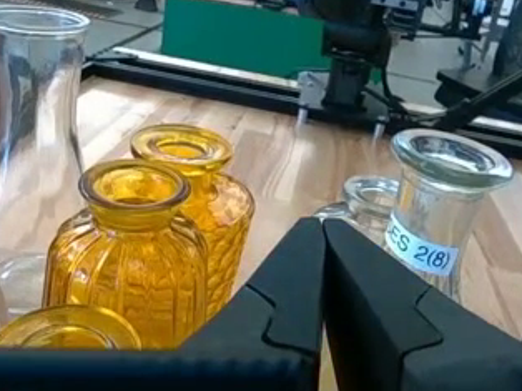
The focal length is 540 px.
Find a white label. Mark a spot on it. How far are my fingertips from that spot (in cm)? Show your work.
Where the fingertips would meet: pixel (327, 243), depth ~ 11.0 cm
White label: pixel (428, 255), depth ~ 15.3 cm
Forward = object depth - fingertip depth = 15.3 - 11.0 = 4.3 cm
Right of the fingertips ~ 3.3 cm
Down from the fingertips ~ 1.1 cm
Straight-line distance = sqrt(forward**2 + right**2 + down**2) = sqrt(4.3**2 + 3.3**2 + 1.1**2) = 5.5 cm
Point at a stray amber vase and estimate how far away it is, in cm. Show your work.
Location: (180, 145)
Edges: (170, 125), (237, 269)
Apparent size = sqrt((237 - 170)**2 + (269 - 125)**2) = 159 px
Physical size ~ 7.2 cm
Depth = focal length * physical size / apparent size = 540 * 7.2 / 159 = 24.5 cm
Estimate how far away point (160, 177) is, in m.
0.197
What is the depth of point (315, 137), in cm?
69.7
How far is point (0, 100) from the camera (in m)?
0.239
